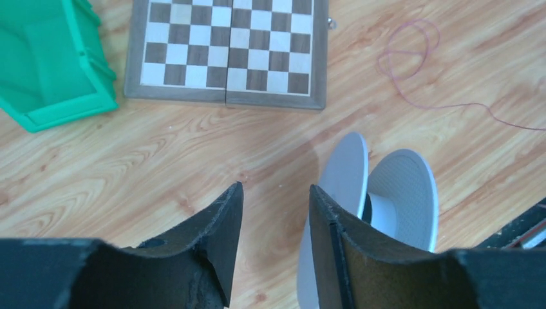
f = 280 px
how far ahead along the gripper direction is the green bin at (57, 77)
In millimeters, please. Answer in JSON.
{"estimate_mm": 265}

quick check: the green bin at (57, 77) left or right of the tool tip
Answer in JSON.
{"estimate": "left"}

